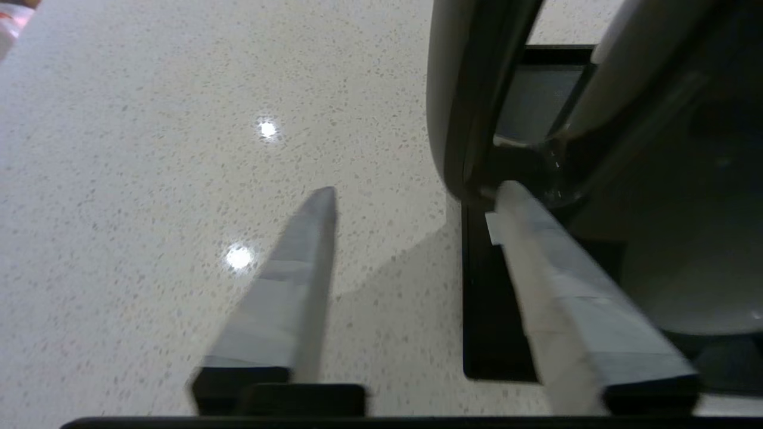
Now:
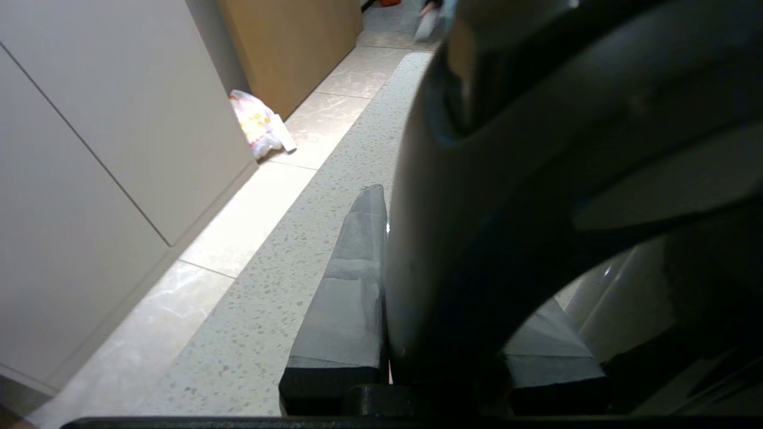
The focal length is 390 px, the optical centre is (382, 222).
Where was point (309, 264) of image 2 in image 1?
out of view
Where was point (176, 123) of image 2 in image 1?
out of view
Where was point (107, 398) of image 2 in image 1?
out of view
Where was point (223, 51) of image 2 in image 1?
out of view
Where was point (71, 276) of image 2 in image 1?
out of view
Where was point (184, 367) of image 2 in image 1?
out of view
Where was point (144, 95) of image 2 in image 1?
out of view
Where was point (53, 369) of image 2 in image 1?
out of view
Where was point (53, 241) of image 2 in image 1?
out of view
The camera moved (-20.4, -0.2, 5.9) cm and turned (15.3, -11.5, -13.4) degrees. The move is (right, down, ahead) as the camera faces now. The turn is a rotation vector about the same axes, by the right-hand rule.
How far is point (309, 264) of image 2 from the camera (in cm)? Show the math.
In image 1: out of view, so can't triangulate
Estimated depth ≈ 28.7 cm
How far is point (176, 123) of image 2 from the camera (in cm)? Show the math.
In image 1: out of view, so can't triangulate
Estimated depth ≈ 129.4 cm
